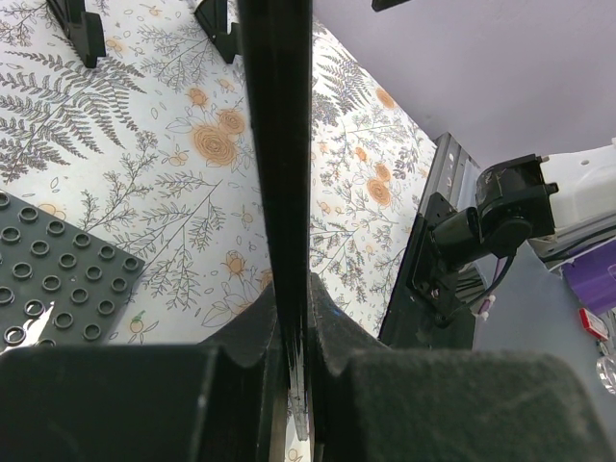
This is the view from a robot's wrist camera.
1. What's the z-distance of the spot at pixel x=318, y=222 from the camera?
(A) 223mm (B) 385mm (C) 129mm
B
2. Relative to the camera, is the spot at pixel x=88, y=184 farther off than the spot at pixel x=578, y=139?
(A) No (B) Yes
A
3. How far does the camera sit from the spot at pixel x=352, y=116?
(A) 523mm (B) 888mm
A
4. What's the z-distance of the spot at pixel x=583, y=424 from the camera?
(A) 30mm (B) 10mm (C) 54mm (D) 17mm
A
5. If I drew a straight line from the spot at pixel x=172, y=324 to the spot at pixel x=88, y=184, how long would it be?
(A) 70mm (B) 115mm
B
6. Judging by depth only, is the spot at pixel x=172, y=324 nearer to the viewer than the spot at pixel x=411, y=44?
(A) No (B) Yes
B
7. I want to know how far the spot at pixel x=411, y=44 is from the spot at pixel x=352, y=116.
(A) 201mm (B) 377mm
A
